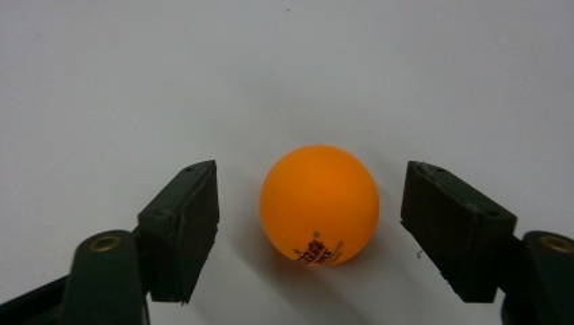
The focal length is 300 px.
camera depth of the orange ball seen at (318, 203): 8 cm
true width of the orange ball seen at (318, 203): 4 cm
